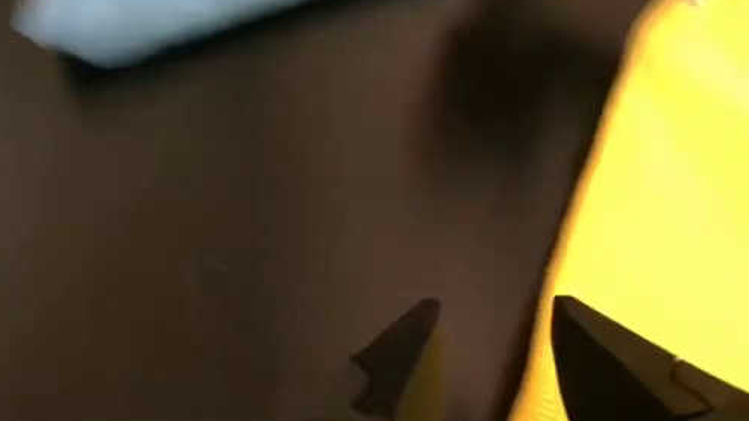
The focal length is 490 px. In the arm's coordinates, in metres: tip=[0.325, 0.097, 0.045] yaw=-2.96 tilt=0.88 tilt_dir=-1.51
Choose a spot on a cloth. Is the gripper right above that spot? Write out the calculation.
Cloth: pixel (109, 8)
Spot straight below the gripper: (455, 375)
Error right in the image: about -0.134 m
Error up in the image: about 0.125 m
Image right, in the arm's axes = (cos(yaw), sin(yaw)) = (cos(-2.96), sin(-2.96)) = (-0.984, -0.181)
Image up, in the arm's axes = (-sin(yaw), cos(yaw)) = (0.181, -0.984)
Move = error right * image right + error up * image up = -0.134 * (-0.984, -0.181) + 0.125 * (0.181, -0.984) = (0.154, -0.099) m
Goal = tip + move = (0.325, 0.097) + (0.154, -0.099) = (0.479, -0.002) m
Distance to move = sqrt(0.154^2 + (-0.099)^2) = 0.183 m
Lined up (within 0.02 m)? 0.183 >= 0.02, so no
